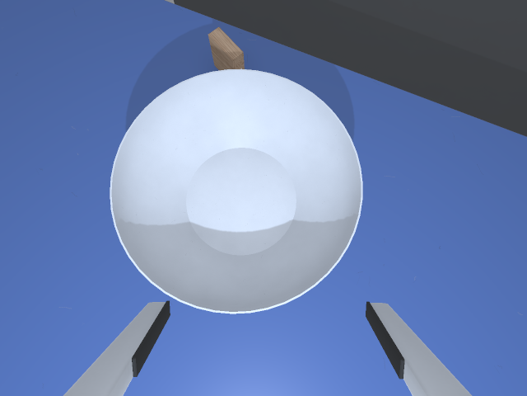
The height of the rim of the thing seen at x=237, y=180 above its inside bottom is 0.078 metres.
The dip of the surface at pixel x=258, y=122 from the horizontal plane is 48 deg.
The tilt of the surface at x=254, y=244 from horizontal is 0 deg.
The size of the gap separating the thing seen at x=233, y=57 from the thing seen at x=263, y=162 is 0.032 metres.
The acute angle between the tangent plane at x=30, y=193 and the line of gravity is 90 deg.
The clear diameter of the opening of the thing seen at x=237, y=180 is 0.230 metres.
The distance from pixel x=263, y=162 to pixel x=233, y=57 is 0.121 metres.
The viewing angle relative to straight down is 13 deg.
